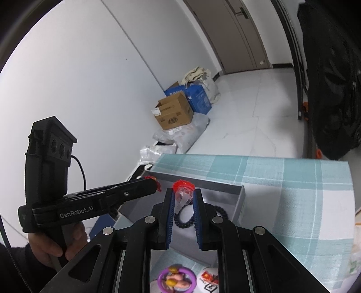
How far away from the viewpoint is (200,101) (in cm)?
121.5

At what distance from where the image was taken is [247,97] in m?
1.229

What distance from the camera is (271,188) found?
0.181 m

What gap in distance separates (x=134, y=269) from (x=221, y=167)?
0.240 m

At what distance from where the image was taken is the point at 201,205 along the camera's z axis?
3.72 inches

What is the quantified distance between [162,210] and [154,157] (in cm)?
98.1

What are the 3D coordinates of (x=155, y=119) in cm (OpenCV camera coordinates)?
(-25.3, -32.6, 118.8)

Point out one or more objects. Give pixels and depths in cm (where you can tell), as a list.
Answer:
- little round badge (208, 278)
- table (293, 180): 16.6 cm
- purple ring toy (174, 280)
- red-topped clear plastic ring (183, 192)

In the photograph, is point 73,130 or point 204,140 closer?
point 73,130

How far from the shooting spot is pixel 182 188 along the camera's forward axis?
0.124m

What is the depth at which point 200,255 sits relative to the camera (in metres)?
0.159

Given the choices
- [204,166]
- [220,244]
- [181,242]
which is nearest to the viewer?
[220,244]

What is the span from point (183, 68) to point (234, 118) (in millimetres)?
905

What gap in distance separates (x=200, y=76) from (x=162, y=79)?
1.211 feet

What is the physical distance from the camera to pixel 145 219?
0.077m

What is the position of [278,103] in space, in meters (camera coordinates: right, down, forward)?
(0.812, -0.461, 0.939)

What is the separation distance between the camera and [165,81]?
1.234 metres

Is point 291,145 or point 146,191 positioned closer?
point 146,191
